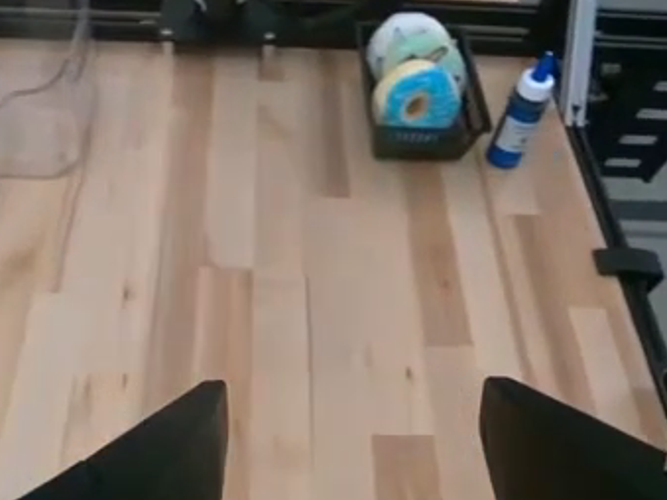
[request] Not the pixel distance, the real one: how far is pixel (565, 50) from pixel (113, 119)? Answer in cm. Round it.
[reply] 48 cm
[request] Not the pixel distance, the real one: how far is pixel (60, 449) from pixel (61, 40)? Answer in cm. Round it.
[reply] 46 cm
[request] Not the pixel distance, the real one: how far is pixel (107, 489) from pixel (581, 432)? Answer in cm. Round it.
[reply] 6 cm
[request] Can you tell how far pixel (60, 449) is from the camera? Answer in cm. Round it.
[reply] 43 cm
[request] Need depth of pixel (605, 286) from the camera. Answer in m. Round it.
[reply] 0.57 m
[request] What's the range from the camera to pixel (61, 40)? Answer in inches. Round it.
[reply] 27 in
